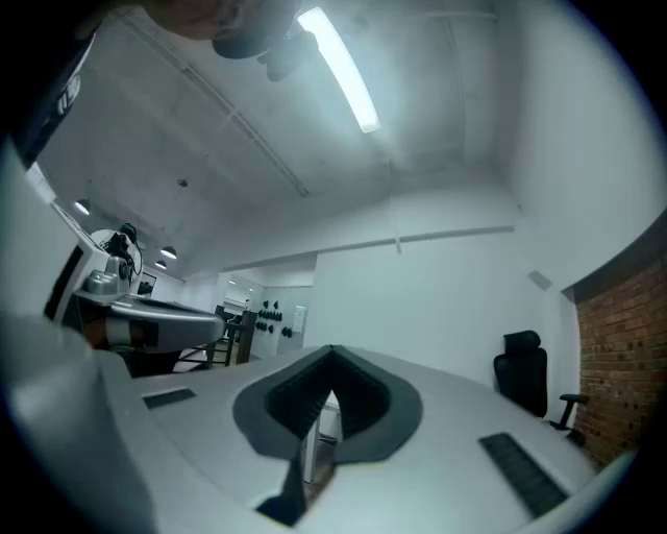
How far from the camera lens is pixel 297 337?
368.4 centimetres

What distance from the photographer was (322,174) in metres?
2.314

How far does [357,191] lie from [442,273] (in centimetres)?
158.2

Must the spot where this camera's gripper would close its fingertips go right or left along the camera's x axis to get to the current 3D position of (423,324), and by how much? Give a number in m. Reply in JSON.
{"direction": "right", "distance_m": 0.740}

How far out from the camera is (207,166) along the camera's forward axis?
2.242m

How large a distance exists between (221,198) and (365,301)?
3.864m

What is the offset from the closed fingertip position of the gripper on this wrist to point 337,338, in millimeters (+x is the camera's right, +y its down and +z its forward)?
(25, 637, 1336)

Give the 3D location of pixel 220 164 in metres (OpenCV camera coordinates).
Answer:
(-2.143, -1.923, 2.225)

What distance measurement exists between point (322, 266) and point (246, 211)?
2.865 m

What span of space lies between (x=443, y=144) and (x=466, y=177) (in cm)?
53.6

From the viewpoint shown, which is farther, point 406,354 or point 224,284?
point 224,284

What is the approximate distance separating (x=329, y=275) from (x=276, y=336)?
10.535ft

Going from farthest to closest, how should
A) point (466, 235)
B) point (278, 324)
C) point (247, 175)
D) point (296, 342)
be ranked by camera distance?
point (278, 324)
point (296, 342)
point (247, 175)
point (466, 235)

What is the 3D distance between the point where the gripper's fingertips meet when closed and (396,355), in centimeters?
135.0

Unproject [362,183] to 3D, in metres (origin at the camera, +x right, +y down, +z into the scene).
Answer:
(0.401, -1.261, 2.166)

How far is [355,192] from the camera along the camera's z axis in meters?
2.137

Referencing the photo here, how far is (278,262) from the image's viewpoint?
248.3 cm

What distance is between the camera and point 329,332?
1.501 meters

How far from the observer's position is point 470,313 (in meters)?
1.014

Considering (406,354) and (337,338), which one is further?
(337,338)

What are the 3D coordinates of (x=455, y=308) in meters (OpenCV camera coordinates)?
(0.994, 0.338, 1.086)

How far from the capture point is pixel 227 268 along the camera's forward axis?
10.331ft

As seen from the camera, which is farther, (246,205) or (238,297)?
(238,297)

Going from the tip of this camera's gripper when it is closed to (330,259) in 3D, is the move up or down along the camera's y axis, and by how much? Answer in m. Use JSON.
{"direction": "up", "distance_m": 0.150}

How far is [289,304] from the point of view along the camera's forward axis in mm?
4190

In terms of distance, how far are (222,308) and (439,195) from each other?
416.2cm

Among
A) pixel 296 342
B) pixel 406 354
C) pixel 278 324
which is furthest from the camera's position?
pixel 278 324
